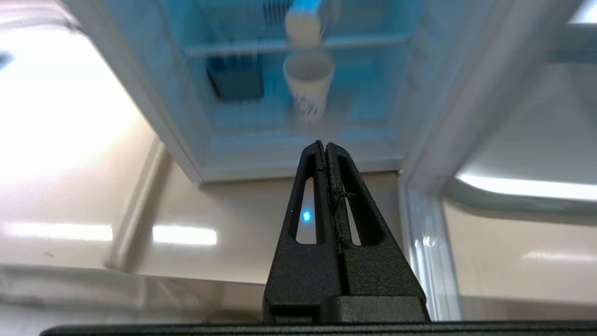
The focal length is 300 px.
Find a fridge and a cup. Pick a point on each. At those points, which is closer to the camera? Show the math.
Fridge: pixel (438, 59), depth ≈ 30.8 cm
Cup: pixel (309, 66), depth ≈ 44.1 cm
Compare the depths: 30.8 < 44.1
Closer to the camera: fridge
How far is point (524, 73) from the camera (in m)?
0.218
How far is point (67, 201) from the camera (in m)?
0.515
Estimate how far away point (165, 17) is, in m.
0.349
